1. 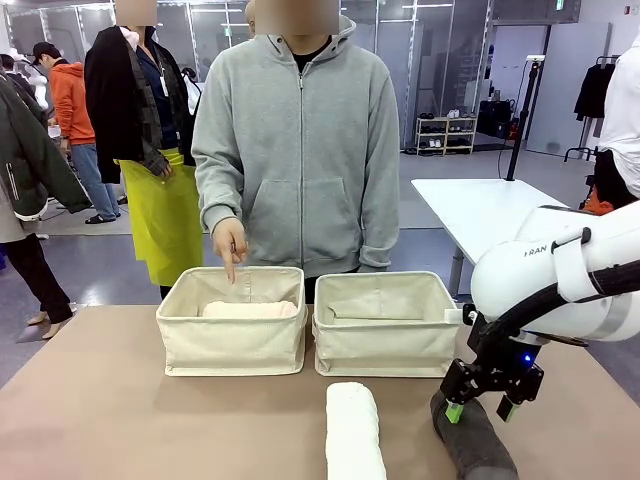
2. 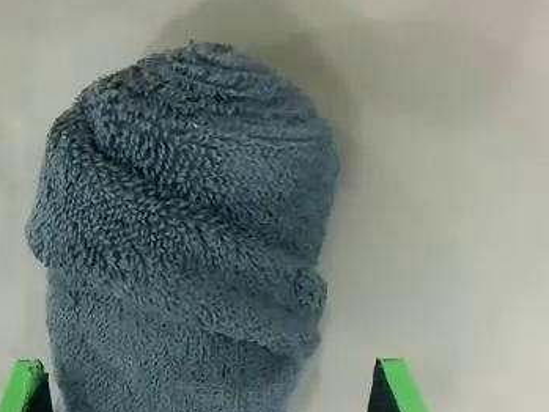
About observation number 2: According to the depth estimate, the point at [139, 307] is 4.7 inches from the camera.
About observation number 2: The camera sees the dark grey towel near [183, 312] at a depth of 4.7 inches.
